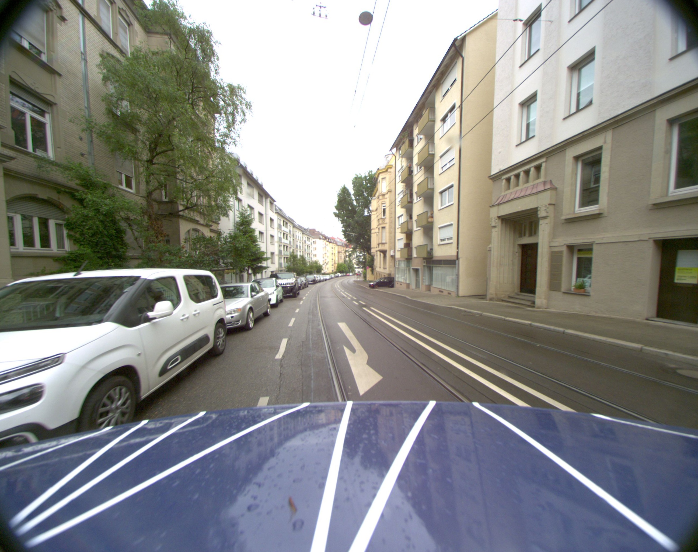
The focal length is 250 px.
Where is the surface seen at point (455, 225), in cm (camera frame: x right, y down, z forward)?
(703, -354, 1634)

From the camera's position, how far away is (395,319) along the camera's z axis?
30.5ft

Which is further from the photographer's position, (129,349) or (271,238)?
(271,238)

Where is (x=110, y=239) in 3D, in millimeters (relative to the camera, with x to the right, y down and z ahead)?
(-10834, -1778, 11073)

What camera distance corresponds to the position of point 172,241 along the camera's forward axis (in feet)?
48.3

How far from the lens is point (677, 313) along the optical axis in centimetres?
655

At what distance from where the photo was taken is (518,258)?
39.2ft

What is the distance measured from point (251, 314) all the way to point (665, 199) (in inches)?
476

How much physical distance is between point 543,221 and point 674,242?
368cm

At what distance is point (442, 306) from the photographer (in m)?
12.7

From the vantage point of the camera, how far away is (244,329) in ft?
22.9

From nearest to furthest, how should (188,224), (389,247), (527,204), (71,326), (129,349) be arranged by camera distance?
(129,349), (71,326), (527,204), (188,224), (389,247)

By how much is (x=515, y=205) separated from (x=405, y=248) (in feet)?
46.8

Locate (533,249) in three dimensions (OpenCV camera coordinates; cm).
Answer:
(857, -135, 1148)

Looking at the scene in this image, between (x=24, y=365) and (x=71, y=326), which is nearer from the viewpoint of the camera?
(x=24, y=365)

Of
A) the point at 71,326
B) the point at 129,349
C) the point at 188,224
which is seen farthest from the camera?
the point at 188,224

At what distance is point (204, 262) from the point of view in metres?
12.2

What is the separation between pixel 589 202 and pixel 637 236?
337 centimetres

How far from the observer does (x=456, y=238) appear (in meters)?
16.3

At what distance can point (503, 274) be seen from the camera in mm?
12156

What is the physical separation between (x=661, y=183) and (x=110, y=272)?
18221mm

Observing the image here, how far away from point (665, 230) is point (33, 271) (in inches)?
759

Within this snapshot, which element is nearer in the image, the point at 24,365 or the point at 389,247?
the point at 24,365
